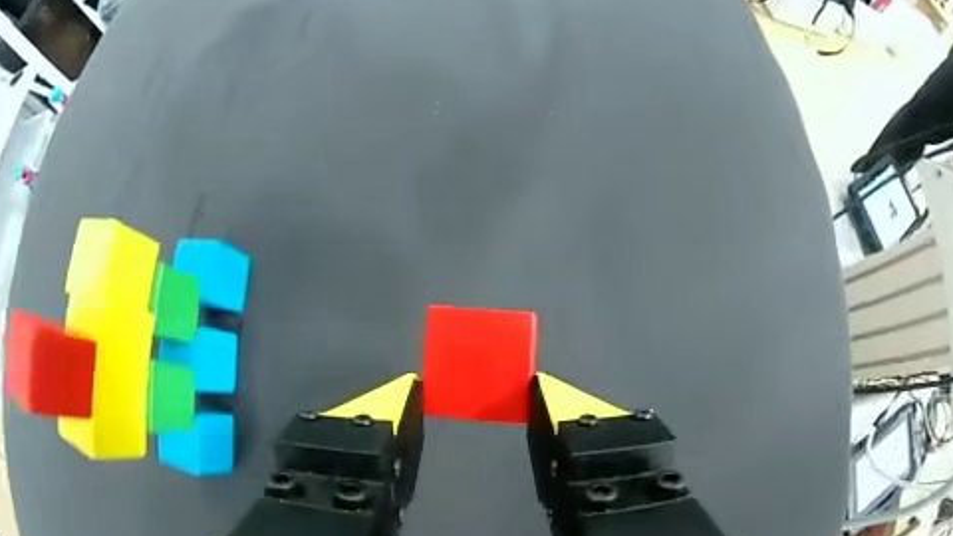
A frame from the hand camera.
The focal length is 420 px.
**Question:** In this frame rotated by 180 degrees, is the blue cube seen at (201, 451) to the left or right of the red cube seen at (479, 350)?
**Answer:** Right.

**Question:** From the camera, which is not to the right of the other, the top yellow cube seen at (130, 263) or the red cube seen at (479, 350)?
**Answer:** The top yellow cube.

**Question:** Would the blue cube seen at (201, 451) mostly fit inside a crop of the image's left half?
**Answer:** Yes.

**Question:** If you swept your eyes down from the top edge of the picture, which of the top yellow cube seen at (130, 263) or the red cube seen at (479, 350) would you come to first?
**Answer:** The top yellow cube.

